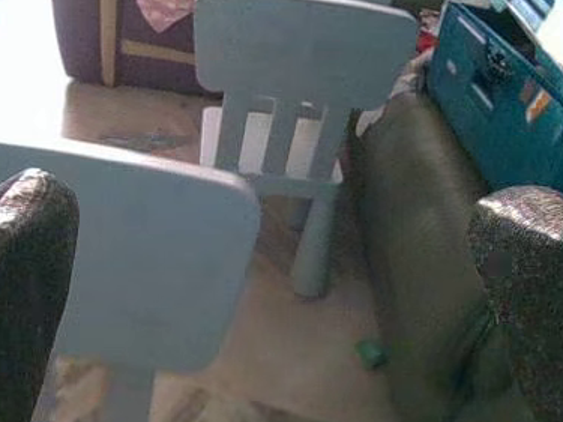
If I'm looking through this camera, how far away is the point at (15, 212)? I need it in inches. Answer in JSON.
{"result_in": 3.1}

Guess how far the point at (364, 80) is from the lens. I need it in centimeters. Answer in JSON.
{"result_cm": 102.2}

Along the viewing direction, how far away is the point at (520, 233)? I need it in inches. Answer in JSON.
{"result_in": 3.5}

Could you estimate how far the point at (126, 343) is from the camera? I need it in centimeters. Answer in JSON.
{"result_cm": 50.8}

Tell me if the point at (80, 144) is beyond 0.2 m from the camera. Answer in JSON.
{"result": true}

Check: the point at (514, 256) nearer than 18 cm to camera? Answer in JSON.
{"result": true}

